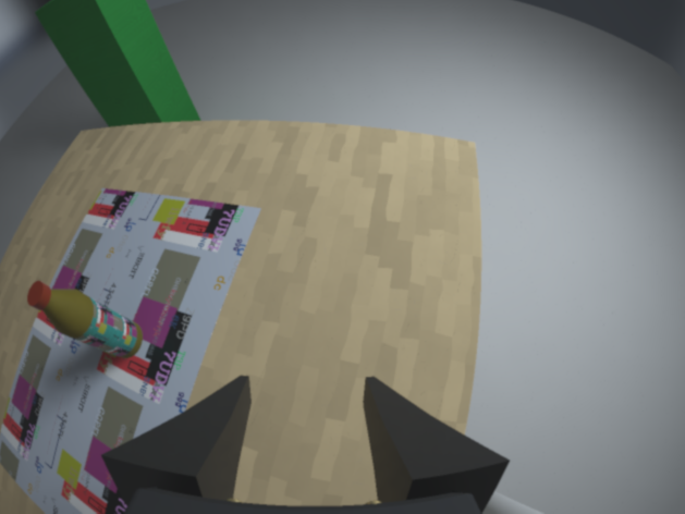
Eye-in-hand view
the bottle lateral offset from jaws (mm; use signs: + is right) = -258
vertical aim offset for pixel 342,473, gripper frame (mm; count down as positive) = 212
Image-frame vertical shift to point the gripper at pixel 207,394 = down
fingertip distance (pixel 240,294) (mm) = 303
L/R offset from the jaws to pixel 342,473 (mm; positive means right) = 39
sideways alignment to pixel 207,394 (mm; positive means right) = -129
